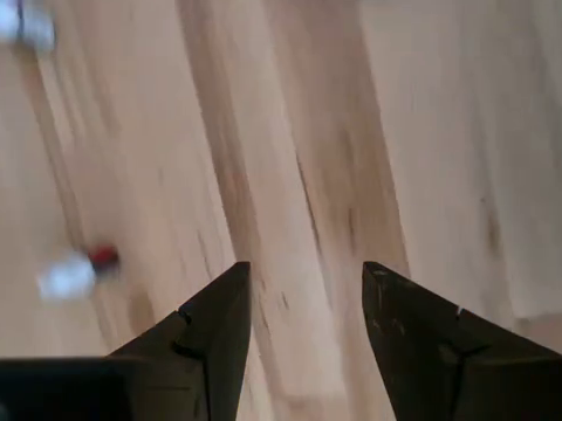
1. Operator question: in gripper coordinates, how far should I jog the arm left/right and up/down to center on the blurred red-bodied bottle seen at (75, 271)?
Left: 110 millimeters / down: 39 millimeters
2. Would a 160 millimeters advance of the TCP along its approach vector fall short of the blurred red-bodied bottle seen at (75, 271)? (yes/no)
No
